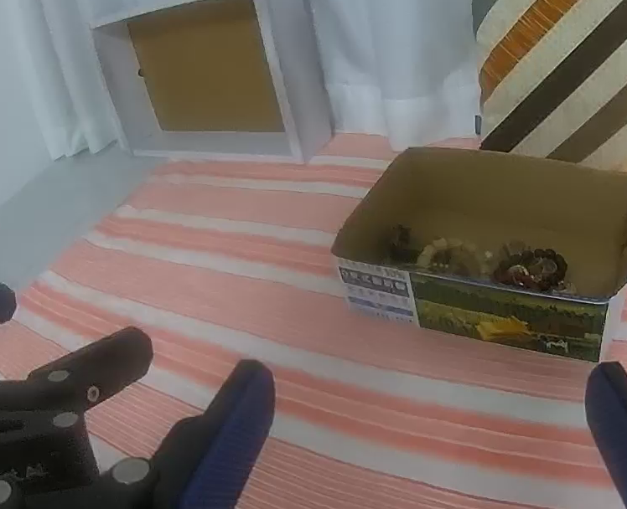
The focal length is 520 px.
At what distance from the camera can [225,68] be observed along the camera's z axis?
0.93m

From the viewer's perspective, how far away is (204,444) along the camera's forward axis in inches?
3.43

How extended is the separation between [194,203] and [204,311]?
0.28m

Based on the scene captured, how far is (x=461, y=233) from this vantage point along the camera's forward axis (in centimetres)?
60.8

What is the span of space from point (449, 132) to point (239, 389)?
0.77 m

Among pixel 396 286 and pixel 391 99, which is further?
pixel 391 99

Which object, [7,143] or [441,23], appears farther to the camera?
[7,143]

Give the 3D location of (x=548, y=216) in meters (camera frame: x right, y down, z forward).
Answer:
(0.277, -0.044, 0.562)

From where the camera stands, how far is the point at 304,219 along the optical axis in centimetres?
72.1

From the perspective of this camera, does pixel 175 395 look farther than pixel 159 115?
No

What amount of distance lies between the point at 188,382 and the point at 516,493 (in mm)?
347

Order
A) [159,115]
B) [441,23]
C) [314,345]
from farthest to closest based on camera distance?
[159,115] > [441,23] > [314,345]

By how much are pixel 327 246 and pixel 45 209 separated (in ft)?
2.29

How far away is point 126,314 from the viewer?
652mm

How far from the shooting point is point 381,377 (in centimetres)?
48.0

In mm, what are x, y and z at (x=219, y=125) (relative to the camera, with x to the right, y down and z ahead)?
(-202, -260, 1033)

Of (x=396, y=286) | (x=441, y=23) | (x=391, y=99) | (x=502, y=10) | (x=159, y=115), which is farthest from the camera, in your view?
(x=159, y=115)

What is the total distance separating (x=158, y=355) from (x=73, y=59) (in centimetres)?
79.8

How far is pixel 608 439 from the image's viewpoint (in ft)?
0.28

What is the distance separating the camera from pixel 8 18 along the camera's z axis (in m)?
1.00

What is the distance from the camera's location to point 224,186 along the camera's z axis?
86.1 centimetres

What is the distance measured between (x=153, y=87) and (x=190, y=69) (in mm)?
142

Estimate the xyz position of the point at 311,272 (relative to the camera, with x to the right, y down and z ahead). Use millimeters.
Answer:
(-3, 22, 630)
